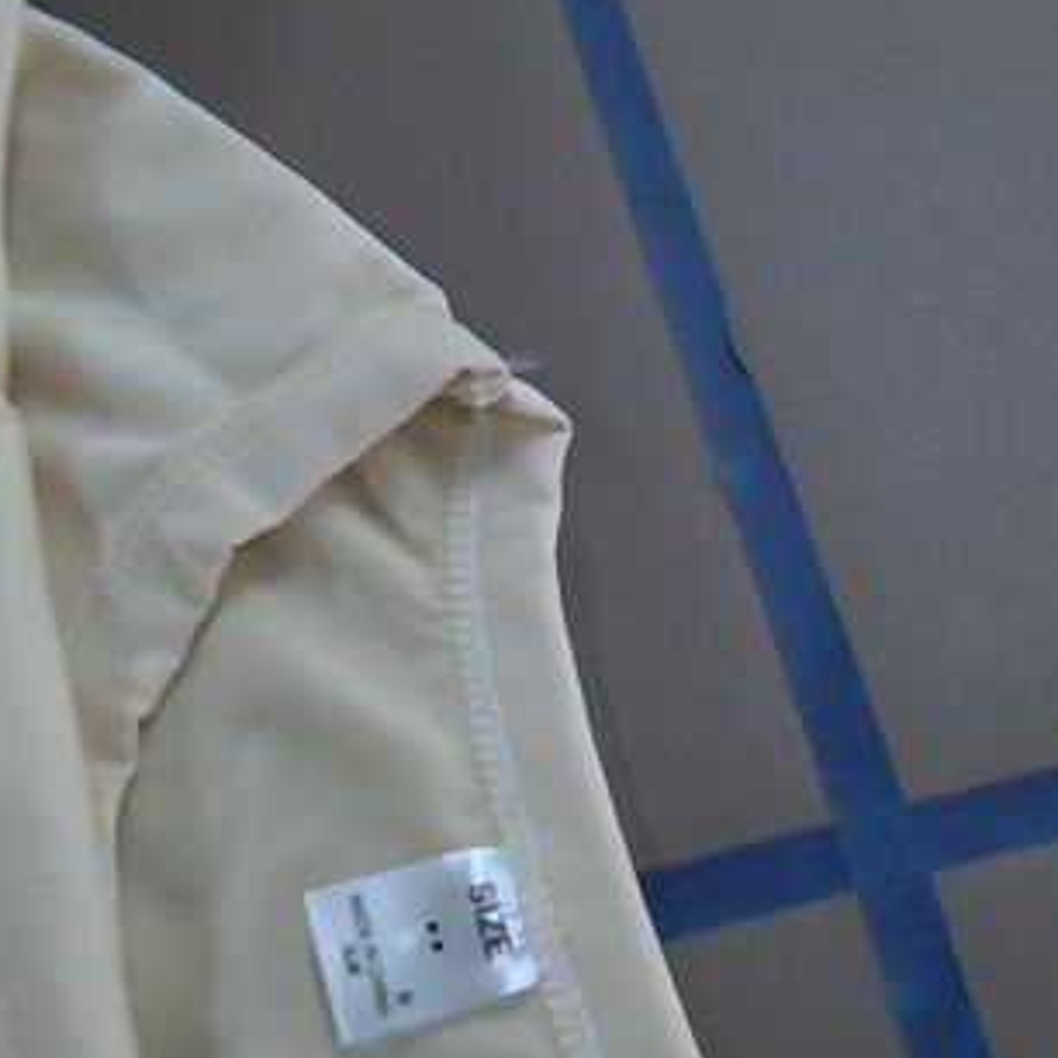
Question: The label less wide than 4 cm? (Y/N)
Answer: Y

